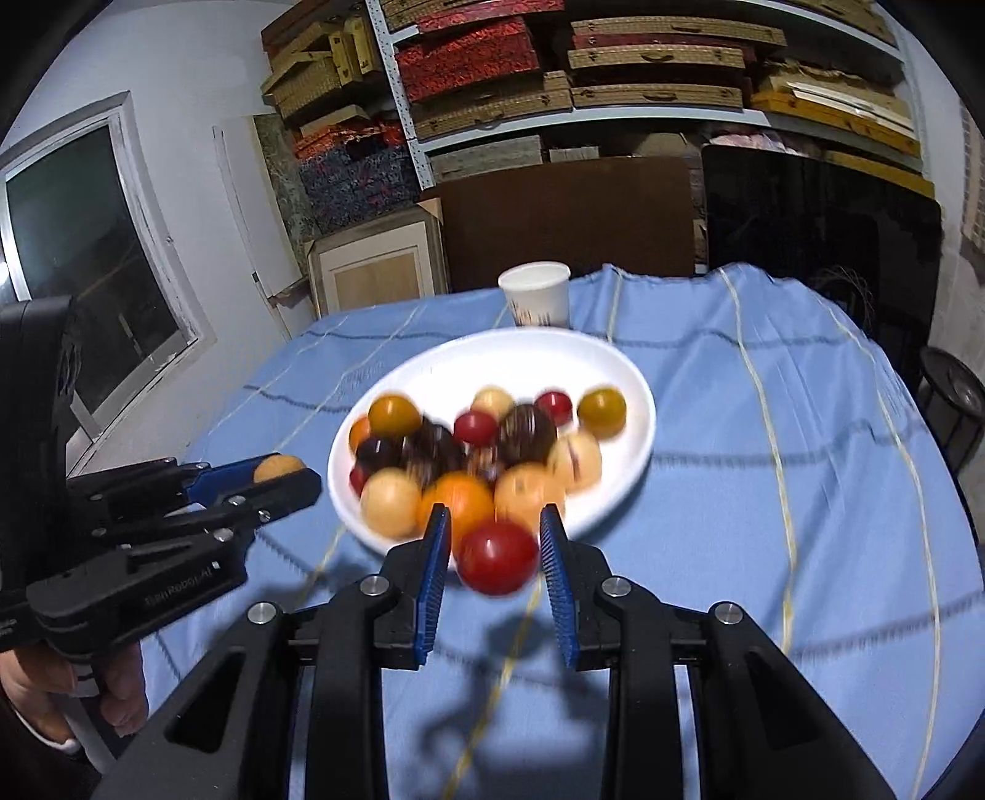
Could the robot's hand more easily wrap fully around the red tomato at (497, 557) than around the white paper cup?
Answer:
yes
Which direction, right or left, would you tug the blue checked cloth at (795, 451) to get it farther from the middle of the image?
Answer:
right
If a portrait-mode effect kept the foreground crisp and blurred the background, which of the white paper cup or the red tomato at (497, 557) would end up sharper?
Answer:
the red tomato
